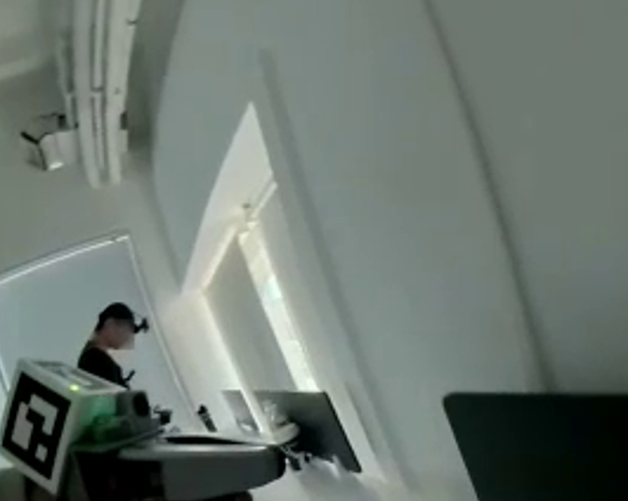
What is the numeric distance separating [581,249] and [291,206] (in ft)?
2.21

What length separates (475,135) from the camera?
0.47m

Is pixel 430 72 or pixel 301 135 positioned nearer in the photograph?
pixel 430 72

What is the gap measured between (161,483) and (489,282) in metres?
0.45

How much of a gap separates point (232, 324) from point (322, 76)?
72.22 inches

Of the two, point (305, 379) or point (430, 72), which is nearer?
point (430, 72)

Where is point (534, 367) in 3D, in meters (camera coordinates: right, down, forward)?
(0.298, 0.150, 0.407)

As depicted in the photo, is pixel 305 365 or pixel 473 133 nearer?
pixel 473 133

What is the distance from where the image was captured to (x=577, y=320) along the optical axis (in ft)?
1.15

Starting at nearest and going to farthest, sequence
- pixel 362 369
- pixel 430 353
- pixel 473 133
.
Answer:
1. pixel 473 133
2. pixel 430 353
3. pixel 362 369

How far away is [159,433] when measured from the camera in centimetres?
26.0

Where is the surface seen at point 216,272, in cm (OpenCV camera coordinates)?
(-60.9, 12.3, 238.3)

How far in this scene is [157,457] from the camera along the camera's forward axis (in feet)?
0.69

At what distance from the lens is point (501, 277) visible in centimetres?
44.6

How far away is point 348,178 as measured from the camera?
2.388 ft

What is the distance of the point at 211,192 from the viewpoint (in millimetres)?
1529

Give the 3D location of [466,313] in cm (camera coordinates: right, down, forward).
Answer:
(22.8, 8.9, 51.0)

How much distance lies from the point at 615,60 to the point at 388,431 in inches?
30.61

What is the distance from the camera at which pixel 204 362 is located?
2.67 meters

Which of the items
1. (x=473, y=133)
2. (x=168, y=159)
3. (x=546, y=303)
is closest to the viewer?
(x=546, y=303)

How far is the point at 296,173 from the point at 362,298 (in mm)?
339

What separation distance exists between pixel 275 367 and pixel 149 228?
1678 millimetres

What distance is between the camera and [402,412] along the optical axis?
68.4 centimetres
